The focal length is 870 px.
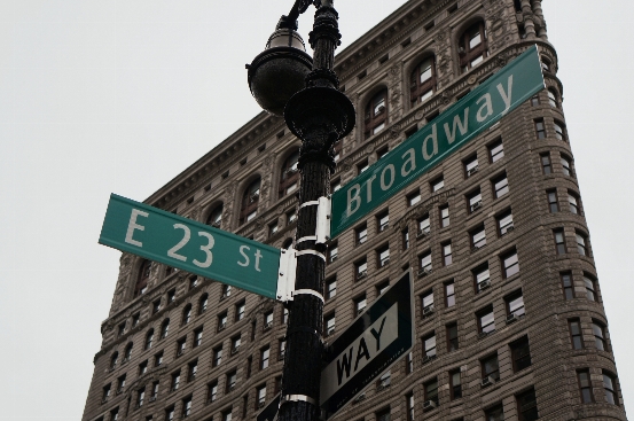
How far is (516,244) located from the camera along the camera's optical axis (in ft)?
154

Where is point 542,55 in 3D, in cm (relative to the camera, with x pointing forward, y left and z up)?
(5920, -1528, 1047)

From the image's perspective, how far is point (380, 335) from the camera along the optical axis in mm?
7166

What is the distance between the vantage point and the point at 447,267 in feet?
164

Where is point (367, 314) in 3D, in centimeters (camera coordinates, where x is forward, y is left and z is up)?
(743, -43, -88)

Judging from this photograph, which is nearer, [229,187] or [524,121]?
[524,121]

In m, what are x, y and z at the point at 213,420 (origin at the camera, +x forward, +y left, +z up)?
(58.96, 6.95, -14.13)

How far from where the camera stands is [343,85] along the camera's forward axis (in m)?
74.4

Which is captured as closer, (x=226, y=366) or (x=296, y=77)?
(x=296, y=77)

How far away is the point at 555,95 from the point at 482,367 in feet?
70.5

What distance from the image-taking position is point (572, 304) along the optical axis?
4231 cm

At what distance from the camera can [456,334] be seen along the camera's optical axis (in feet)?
152

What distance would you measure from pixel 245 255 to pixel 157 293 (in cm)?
6950

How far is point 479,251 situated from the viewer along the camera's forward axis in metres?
48.8

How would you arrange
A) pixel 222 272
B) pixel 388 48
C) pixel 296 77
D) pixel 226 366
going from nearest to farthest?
pixel 222 272 < pixel 296 77 < pixel 226 366 < pixel 388 48

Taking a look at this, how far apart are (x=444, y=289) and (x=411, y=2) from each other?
31.3 metres

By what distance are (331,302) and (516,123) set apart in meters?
16.1

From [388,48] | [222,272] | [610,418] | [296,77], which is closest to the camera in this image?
[222,272]

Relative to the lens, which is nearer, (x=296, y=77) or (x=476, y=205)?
(x=296, y=77)

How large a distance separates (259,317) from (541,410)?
2696 cm

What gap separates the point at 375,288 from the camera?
53.8 meters

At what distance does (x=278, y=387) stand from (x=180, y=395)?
11.6m

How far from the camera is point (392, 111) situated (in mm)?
65921
